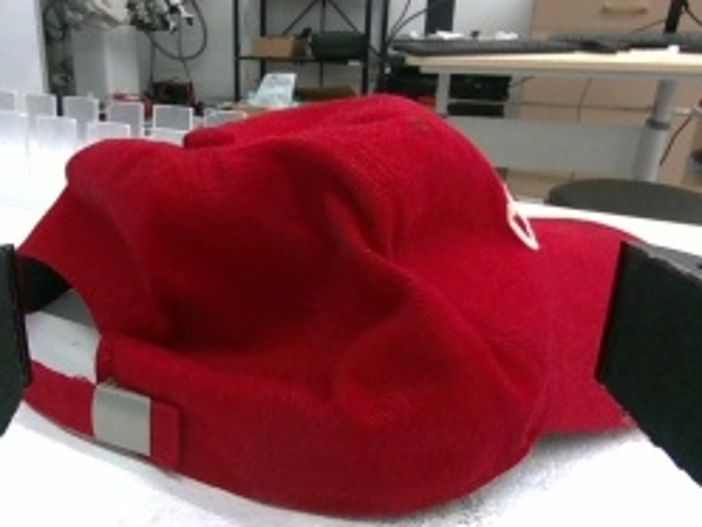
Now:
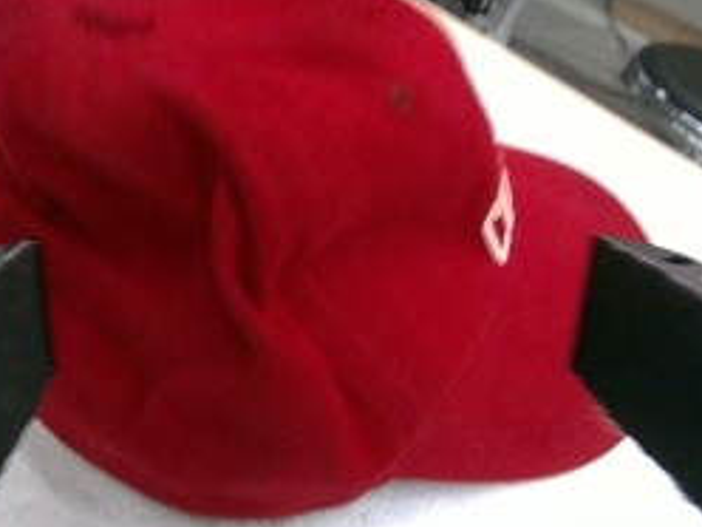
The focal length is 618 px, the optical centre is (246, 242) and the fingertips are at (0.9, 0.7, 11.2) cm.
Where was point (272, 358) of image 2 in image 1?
[421, 293]
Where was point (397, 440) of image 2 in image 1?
[536, 373]
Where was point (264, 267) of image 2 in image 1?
[383, 233]
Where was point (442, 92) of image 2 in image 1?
[440, 124]
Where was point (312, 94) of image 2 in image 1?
[365, 128]
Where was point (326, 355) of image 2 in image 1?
[451, 307]
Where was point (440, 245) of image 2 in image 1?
[485, 238]
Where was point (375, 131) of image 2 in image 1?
[413, 138]
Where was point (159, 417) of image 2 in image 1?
[349, 391]
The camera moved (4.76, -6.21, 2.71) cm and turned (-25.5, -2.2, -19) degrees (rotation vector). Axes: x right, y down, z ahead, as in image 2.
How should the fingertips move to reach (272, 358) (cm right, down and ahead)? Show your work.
In image 1: (421, 293)
Lens distortion: small
Corrected for the turn = (421, 293) rotated by (25.5, 2.2, 19) degrees = (475, 76)
Shift in y = 76 - 358 = -282 px
Pixels from centre = 76 - 242 = -166 px
Depth = (focal length * move down - pixels from centre * move ahead) / shift = (618 * (-6.21) - (-166) * 2.71) / (-282) = (-3837.78 - (-449.86)) / (-282) = -3387.92 / (-282) = 12.0 cm
Right of the camera = (x - centre x) * depth / focal length = (272 - 246) * 12.0 / 618 = 0.5 cm
Down from the camera = (y - centre y) * depth / focal length = (358 - 242) * 12.0 / 618 = 2.3 cm
Offset = (right, down, depth) - fingertips = (0.5, 2.3, 12.0) - (0.9, 0.7, 11.2) = (-0.4, 1.6, 0.8) cm
Is that point where the fingertips would close? maybe
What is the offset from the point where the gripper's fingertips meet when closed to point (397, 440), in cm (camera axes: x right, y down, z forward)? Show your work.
In image 1: (536, 373)
Lens distortion: small
Corrected for the turn = (536, 373) rotated by (25.5, 2.2, 19) degrees = (544, 190)
Shift in y = 190 - 440 = -250 px
Pixels from centre = 190 - 242 = -52 px
Depth = (focal length * move down - pixels from centre * move ahead) / shift = (618 * (-6.21) - (-52) * 2.71) / (-250) = (-3837.78 - (-140.92)) / (-250) = -3696.86 / (-250) = 14.8 cm
Right of the camera = (x - centre x) * depth / focal length = (397 - 246) * 14.8 / 618 = 3.6 cm
Down from the camera = (y - centre y) * depth / focal length = (440 - 242) * 14.8 / 618 = 4.7 cm
Offset = (right, down, depth) - fingertips = (3.6, 4.7, 14.8) - (0.9, 0.7, 11.2) = (2.7, 4.0, 3.6) cm
Is that point where the fingertips would close? no
